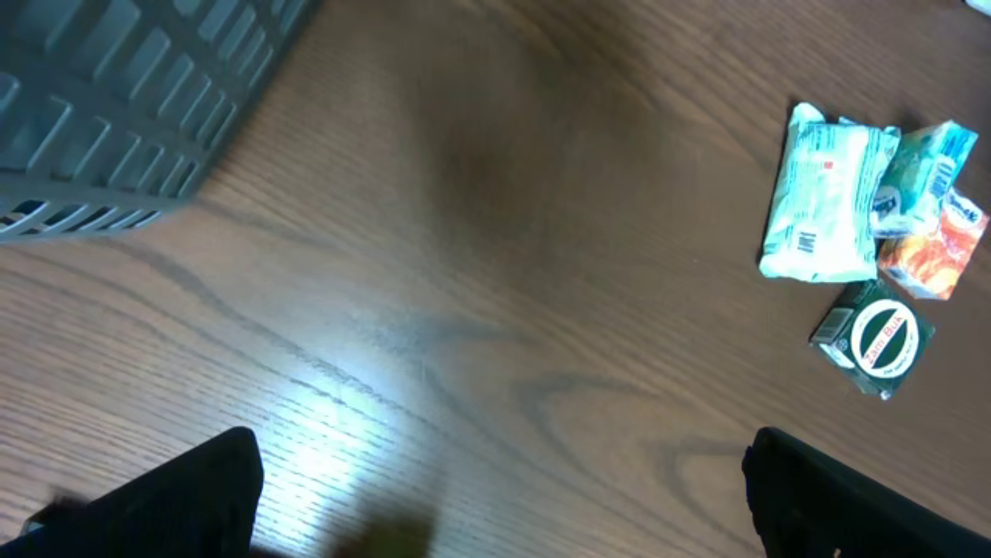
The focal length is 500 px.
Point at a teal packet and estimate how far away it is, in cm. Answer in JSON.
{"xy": [934, 152], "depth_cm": 33.1}
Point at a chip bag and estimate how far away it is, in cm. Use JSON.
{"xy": [821, 250], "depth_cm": 34.3}
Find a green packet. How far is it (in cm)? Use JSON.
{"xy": [872, 334], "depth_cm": 35.5}
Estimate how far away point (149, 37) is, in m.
0.170
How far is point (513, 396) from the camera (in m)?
0.341
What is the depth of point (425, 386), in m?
0.332
